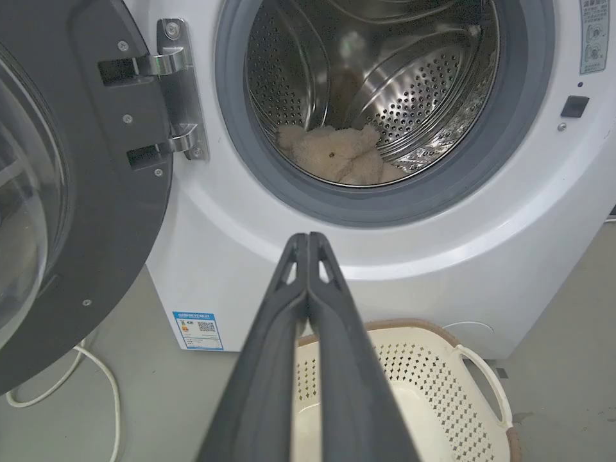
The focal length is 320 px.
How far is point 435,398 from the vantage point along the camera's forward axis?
1.680ft

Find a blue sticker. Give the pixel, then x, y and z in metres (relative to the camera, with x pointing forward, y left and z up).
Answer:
(197, 330), at (0.550, 0.192, -0.172)

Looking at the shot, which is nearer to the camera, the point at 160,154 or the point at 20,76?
the point at 20,76

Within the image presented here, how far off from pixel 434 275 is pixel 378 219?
0.395 feet

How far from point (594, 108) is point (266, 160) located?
14.27 inches

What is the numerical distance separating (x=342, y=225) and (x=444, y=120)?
441mm

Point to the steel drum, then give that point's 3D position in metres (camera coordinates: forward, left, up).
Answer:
(410, 95), at (0.680, -0.227, 0.301)

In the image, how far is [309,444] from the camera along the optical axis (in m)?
0.48

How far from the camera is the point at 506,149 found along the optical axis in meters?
0.34

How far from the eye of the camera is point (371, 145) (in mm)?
580

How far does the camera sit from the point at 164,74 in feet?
0.94

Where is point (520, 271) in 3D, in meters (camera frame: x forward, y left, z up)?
(0.429, -0.299, -0.058)

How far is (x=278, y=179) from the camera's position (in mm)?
384

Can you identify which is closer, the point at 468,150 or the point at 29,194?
the point at 29,194

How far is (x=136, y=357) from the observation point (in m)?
0.61

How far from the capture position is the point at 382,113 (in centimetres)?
70.5

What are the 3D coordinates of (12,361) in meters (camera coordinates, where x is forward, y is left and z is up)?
(0.298, 0.285, -0.126)

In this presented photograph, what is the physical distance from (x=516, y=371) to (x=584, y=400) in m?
0.12
